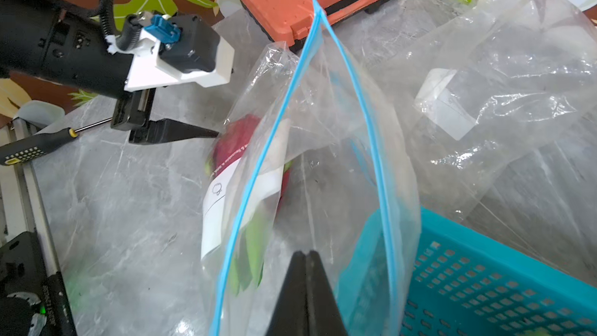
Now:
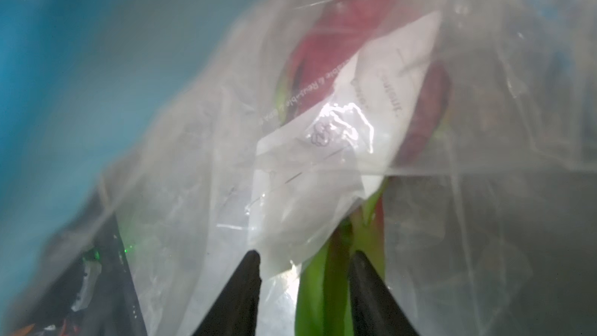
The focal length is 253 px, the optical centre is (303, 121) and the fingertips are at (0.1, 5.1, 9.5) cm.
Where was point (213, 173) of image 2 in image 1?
[158, 226]
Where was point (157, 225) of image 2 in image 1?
[105, 275]
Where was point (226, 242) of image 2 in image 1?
[164, 277]
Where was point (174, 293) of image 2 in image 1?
[116, 327]
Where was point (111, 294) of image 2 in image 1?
out of view
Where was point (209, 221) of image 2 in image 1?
[151, 264]
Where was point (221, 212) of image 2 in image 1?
[162, 255]
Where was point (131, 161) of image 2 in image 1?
[85, 223]
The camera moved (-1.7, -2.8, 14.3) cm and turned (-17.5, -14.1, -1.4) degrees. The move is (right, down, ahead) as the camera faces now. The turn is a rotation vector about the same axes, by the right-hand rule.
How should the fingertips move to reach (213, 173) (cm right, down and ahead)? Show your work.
In image 1: (158, 226)
Lens distortion: small, but non-square pixels can throw off triangulation
Estimated depth ≈ 22.1 cm
Right of the camera ≈ -7.8 cm
Down from the camera ≈ 4.2 cm
From the fingertips = (right, down, depth) - fingertips = (-7.8, 4.2, 22.1) - (0.1, 5.1, 9.5) = (-7.9, -0.9, 12.6) cm
Between the fingers? no
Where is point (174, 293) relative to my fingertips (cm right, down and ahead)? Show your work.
In image 1: (116, 327)
Lens distortion: small
Without the rotation = (116, 327) rotated by (17.5, 14.1, 1.4) degrees = (216, 203)
Shift in y = 203 - 293 = -90 px
Pixels from centre = 203 - 121 = 82 px
Depth = (focal length · move down - pixels from centre · move ahead) / shift = (253 · (-2.8) - 82 · 14.3) / (-90) = (-708.4 - 1172.6) / (-90) = -1881 / (-90) = 20.9 cm
Right of the camera ≈ -10.7 cm
Down from the camera ≈ 13.3 cm
From the fingertips = (right, down, depth) - fingertips = (-10.7, 13.3, 20.9) - (0.1, 5.1, 9.5) = (-10.8, 8.2, 11.4) cm
Between the fingers? no
